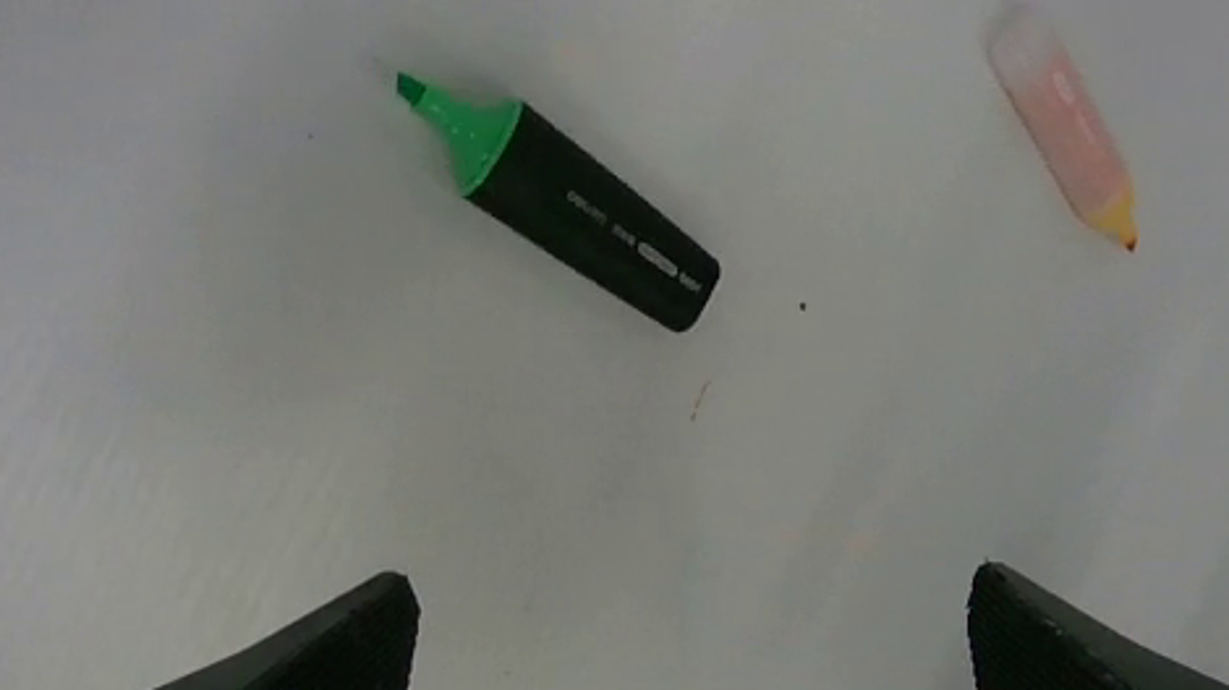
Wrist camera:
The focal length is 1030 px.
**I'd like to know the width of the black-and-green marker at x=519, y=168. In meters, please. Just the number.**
0.026

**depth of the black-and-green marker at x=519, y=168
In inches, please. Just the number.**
9.7

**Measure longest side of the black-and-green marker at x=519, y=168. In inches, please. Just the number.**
3.8

